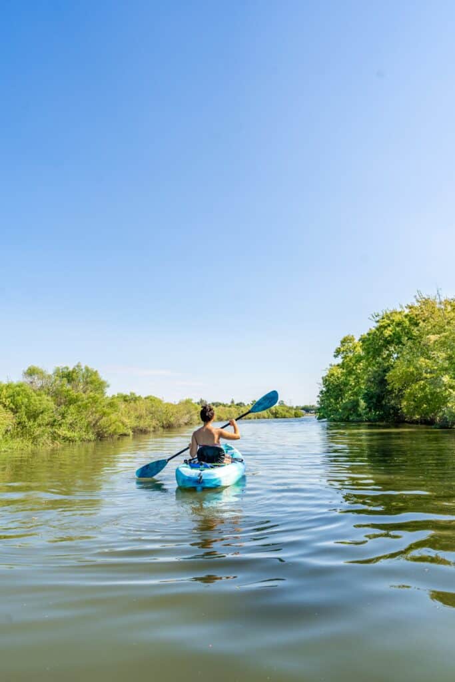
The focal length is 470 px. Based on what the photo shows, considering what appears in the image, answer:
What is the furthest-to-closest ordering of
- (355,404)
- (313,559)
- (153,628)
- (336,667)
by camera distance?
(355,404), (313,559), (153,628), (336,667)

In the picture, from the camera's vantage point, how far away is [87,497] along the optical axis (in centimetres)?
794

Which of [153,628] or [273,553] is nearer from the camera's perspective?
[153,628]

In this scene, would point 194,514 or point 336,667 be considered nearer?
point 336,667

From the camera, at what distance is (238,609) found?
3.00 meters

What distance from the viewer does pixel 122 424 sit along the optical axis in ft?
99.1

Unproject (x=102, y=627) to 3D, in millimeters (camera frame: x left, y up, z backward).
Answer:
(736, -1693, -2783)

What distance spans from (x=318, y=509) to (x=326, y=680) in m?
4.39

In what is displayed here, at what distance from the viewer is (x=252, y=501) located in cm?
723

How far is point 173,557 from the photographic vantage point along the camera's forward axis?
168 inches

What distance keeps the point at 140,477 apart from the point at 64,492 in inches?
91.2

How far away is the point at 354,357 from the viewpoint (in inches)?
1933

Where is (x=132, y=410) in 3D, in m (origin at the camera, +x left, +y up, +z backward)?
(7.62, -5.57, -37.72)

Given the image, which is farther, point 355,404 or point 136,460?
point 355,404

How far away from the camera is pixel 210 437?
891 centimetres

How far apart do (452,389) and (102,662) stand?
2636cm

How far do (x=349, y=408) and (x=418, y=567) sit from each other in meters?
47.2

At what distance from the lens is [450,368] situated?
25906 mm

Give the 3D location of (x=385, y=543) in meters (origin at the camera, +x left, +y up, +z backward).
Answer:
(-1.52, -1.95, -4.54)

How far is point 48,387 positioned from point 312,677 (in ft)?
84.3

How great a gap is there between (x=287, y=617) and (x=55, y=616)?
4.76 feet

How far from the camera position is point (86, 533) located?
5371 mm

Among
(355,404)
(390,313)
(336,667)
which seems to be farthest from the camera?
(355,404)
